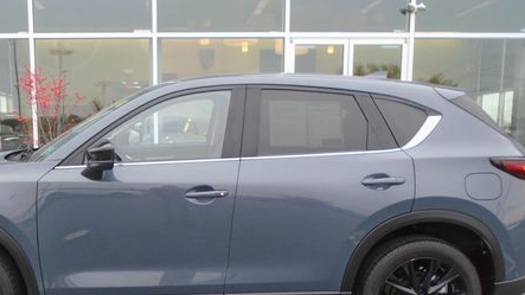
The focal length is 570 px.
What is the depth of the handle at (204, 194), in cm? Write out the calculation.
Edges: (185, 195), (227, 193)
Real span ≈ 23.8 cm
Span in pixels = sqrt((227 - 185)^2 + (195 - 193)^2) = 42 px
Depth = focal length * real span / span in pixels = 570 * 23.8 / 42 = 323.0 cm
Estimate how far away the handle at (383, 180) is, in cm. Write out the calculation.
Edges: (361, 181), (405, 181)
Real span ≈ 24.8 cm
Span in pixels = 405 - 361 = 44 px
Depth = focal length * real span / span in pixels = 570 * 24.8 / 44 = 321.3 cm
